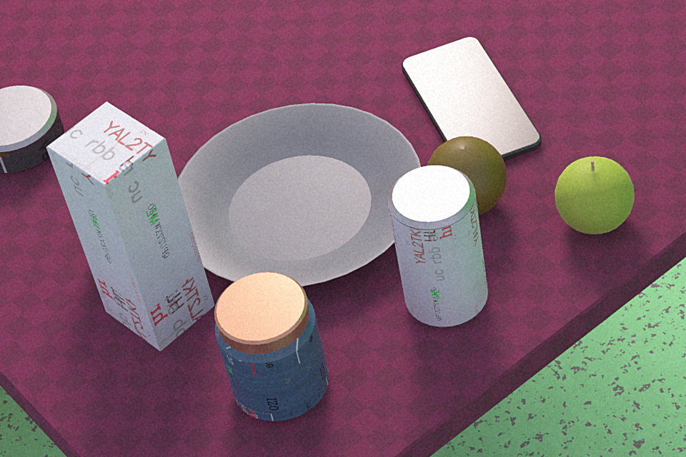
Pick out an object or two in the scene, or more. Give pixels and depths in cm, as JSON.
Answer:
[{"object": "plate", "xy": [296, 192], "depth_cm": 155.5}, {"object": "can", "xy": [439, 245], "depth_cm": 136.1}]

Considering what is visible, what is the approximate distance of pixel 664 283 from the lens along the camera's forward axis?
95.52 inches

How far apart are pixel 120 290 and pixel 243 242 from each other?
131 millimetres

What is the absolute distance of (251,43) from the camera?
5.583 feet

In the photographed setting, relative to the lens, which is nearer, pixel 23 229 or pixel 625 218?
pixel 625 218

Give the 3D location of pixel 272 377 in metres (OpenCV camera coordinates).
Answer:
(-0.052, 0.110, 1.350)

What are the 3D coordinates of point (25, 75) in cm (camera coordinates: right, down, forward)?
(-29.9, -14.4, 171.6)

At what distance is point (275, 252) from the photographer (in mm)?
1510

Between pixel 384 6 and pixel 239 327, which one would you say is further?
pixel 384 6

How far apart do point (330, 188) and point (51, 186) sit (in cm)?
25.2

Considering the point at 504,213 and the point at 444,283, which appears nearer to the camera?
the point at 444,283

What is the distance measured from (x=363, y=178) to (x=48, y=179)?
0.284 metres

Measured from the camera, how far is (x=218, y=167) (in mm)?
1575

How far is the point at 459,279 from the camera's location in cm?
139.3

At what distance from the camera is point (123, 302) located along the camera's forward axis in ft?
4.760

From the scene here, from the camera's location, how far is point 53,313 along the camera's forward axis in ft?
4.937

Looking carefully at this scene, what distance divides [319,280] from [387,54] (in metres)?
0.294

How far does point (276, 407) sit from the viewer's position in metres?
1.376
